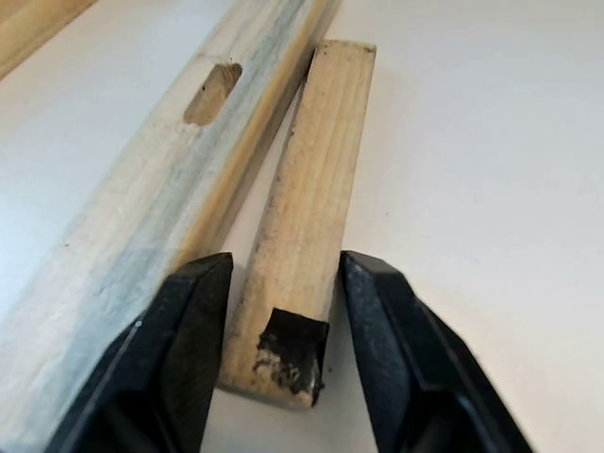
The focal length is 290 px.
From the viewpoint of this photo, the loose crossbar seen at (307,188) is 10.6cm away.
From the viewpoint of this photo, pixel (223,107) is 11.1cm away.
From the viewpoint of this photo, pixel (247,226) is 11.8cm away.
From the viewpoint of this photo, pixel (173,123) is 11.0cm away.
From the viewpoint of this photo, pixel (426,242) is 11.3cm away.
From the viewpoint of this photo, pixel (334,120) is 11.9cm away.
